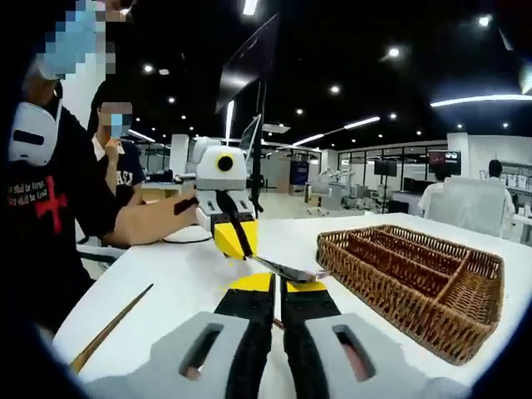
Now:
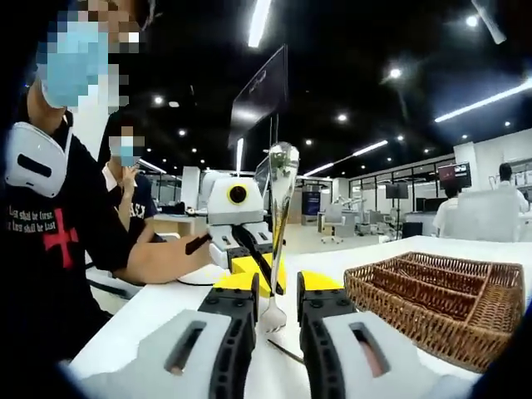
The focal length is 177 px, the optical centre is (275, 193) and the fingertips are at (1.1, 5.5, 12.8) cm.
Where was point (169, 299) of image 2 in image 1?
[154, 258]
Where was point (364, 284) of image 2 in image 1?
[336, 248]
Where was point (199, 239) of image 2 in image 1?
[187, 202]
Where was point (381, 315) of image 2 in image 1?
[351, 281]
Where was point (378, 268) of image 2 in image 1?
[353, 235]
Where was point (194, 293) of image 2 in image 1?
[179, 252]
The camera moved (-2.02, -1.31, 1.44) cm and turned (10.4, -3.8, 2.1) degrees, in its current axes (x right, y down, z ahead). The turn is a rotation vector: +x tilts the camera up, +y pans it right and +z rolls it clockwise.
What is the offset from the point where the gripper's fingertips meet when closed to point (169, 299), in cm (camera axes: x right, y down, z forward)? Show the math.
Same point in image 1: (154, 258)
Lens distortion: too large to triangulate
Depth ≈ 22.4 cm
Right of the camera ≈ -18.5 cm
Down from the camera ≈ 18.6 cm
Offset = (right, down, depth) - fingertips = (-18.5, 18.6, 22.4) - (1.1, 5.5, 12.8) = (-19.6, 13.1, 9.6) cm
If I closed now, would that point be between the fingertips? no
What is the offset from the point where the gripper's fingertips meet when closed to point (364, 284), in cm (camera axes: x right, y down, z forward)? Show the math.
Same point in image 1: (336, 248)
Lens distortion: too large to triangulate
Depth ≈ 22.1 cm
Right of the camera ≈ 13.7 cm
Down from the camera ≈ 14.2 cm
Offset = (right, down, depth) - fingertips = (13.7, 14.2, 22.1) - (1.1, 5.5, 12.8) = (12.6, 8.7, 9.3) cm
If I closed now, would that point be between the fingertips? no
